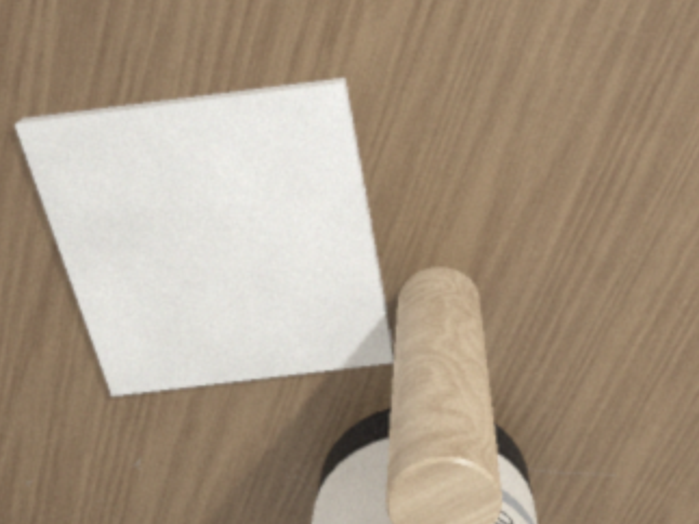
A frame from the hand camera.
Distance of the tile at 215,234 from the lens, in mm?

235

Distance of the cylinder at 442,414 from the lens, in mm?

178

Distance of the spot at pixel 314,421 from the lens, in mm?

267

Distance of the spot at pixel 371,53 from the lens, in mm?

213

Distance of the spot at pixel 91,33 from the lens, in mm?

218

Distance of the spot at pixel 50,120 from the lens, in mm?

224

